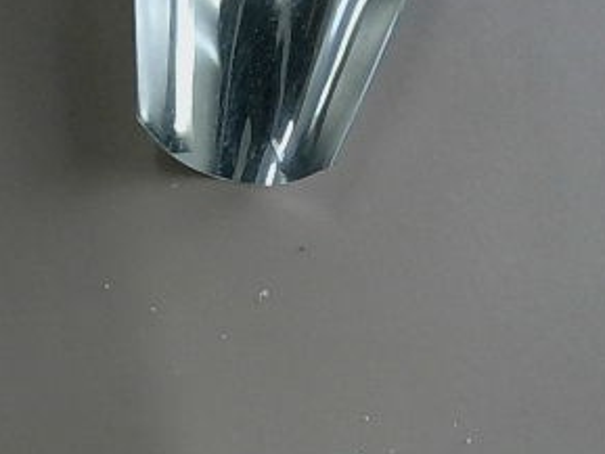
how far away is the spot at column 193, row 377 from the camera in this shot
approximately 34.6 centimetres
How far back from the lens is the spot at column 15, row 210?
approximately 34.4 centimetres
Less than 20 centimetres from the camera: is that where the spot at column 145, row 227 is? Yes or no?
no
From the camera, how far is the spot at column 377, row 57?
approximately 32.6 centimetres
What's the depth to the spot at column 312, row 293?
approximately 34.8 centimetres
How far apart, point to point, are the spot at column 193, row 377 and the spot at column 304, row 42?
approximately 12.5 centimetres
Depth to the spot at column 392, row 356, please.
approximately 34.9 centimetres
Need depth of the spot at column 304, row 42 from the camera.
approximately 32.4 centimetres
